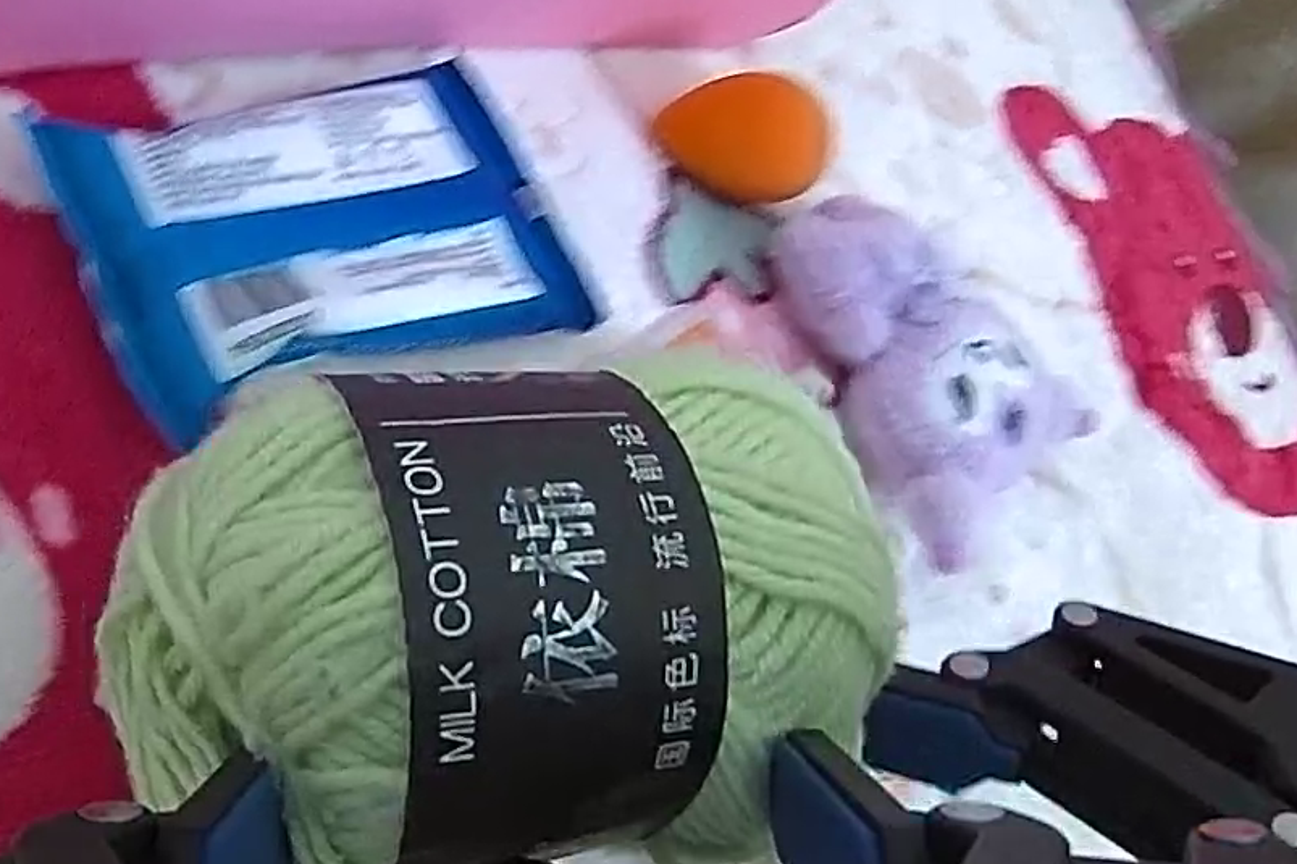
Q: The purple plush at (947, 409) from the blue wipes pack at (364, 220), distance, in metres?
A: 0.17 metres
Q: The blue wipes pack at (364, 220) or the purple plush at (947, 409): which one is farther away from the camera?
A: The purple plush
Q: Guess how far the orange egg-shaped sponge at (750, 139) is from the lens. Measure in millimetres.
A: 333 millimetres
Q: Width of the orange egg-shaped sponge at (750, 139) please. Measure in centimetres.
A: 5 centimetres
